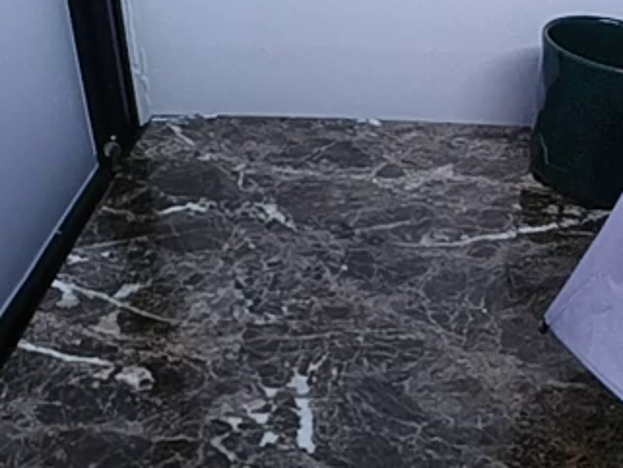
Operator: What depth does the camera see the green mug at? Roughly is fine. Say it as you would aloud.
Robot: thirty-two centimetres
